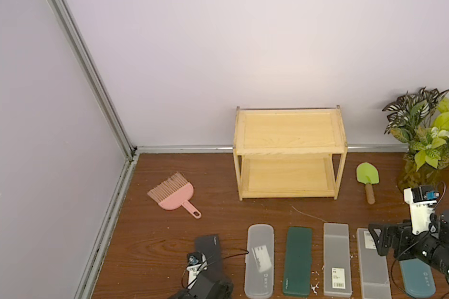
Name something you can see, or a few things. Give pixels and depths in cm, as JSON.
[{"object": "dark green pencil case", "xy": [297, 277], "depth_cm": 90.4}, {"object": "frosted pencil case with barcode", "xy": [336, 236], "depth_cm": 98.8}, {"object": "green trowel with wooden handle", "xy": [367, 174], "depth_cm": 115.7}]
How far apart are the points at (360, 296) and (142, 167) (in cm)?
82.3
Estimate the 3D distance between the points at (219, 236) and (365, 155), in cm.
59.3
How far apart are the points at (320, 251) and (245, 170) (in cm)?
37.6
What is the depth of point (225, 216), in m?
1.059
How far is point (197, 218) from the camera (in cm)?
105.8
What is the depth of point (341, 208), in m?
1.075
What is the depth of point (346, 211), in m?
1.077
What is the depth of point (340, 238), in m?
0.986
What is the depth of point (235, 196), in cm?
108.0
